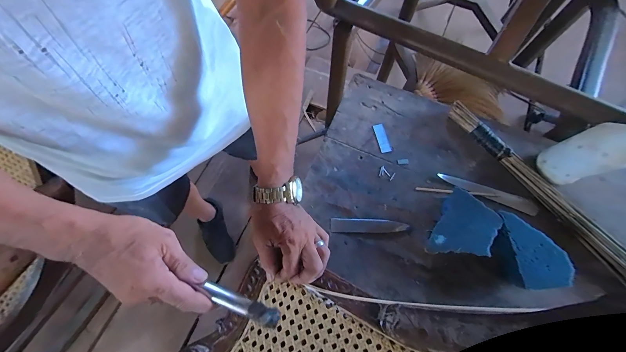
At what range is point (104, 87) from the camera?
244 millimetres

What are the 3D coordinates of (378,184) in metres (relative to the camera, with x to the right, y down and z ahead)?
(0.120, 0.016, 0.493)

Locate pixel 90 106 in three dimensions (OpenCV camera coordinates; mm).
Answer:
(-210, -66, 252)

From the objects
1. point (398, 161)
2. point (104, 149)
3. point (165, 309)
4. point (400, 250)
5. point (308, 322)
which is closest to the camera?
point (104, 149)

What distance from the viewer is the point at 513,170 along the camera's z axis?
1.594 feet

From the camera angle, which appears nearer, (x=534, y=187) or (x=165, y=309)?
(x=534, y=187)

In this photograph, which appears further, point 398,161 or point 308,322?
point 398,161

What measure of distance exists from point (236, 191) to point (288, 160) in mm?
852

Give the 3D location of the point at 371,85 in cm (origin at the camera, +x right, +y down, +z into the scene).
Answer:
(12.2, -19.0, 56.1)

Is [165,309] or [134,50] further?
[165,309]

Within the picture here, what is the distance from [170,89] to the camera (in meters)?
0.324

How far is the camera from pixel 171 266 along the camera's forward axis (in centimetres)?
29.6

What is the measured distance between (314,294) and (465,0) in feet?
4.620

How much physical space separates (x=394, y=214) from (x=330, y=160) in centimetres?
15.1

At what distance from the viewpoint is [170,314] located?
1.100 m

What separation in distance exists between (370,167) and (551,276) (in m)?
0.312

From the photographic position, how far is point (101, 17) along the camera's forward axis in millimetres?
207

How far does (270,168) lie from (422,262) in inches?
11.78

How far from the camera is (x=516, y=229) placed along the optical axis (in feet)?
1.368

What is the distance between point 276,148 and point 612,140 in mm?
472

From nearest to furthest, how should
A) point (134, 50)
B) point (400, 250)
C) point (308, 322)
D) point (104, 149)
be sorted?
point (134, 50) → point (104, 149) → point (308, 322) → point (400, 250)

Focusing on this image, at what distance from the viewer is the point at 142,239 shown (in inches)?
11.06

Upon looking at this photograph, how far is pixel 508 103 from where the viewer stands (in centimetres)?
142.5
